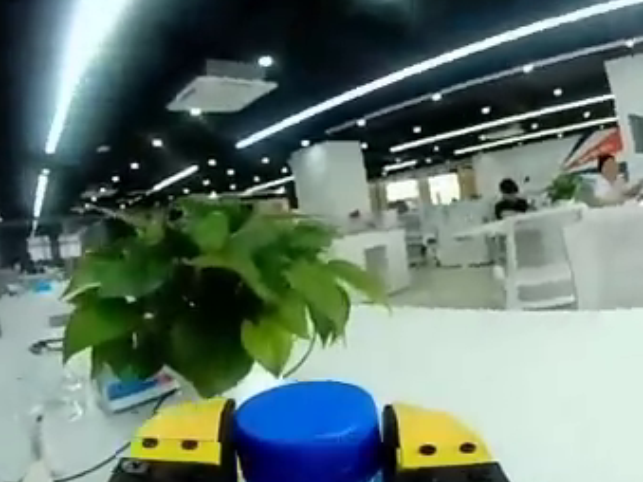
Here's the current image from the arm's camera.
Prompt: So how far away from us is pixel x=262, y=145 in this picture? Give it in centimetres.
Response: roughly 547.6 cm

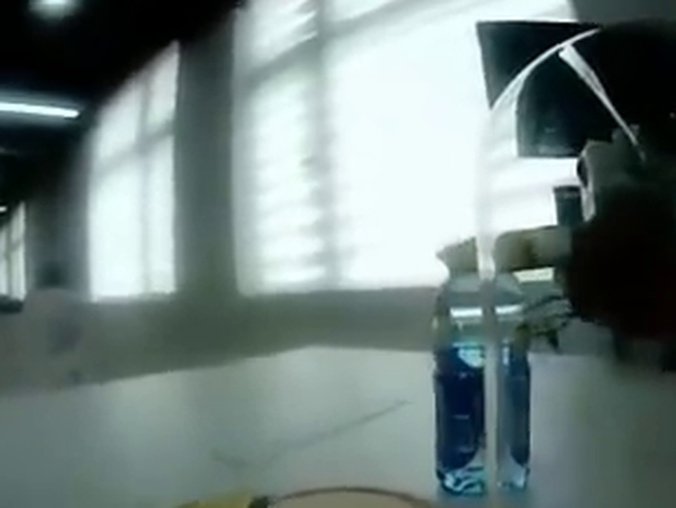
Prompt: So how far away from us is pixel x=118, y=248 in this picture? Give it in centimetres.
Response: roughly 339.0 cm

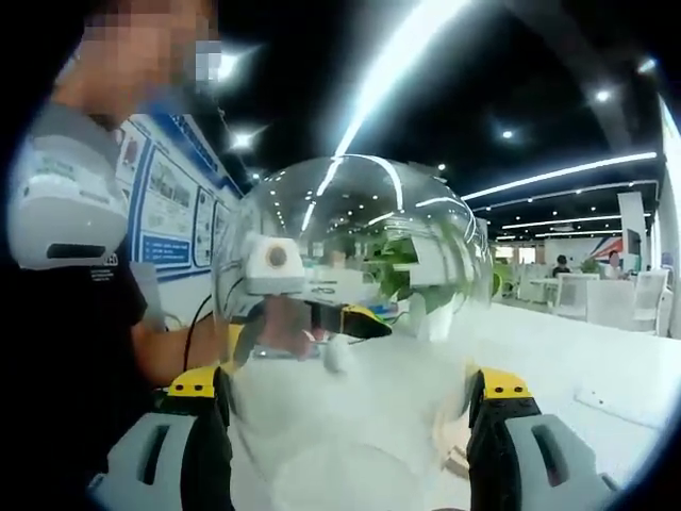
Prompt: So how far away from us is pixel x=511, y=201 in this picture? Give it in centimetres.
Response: roughly 405.8 cm

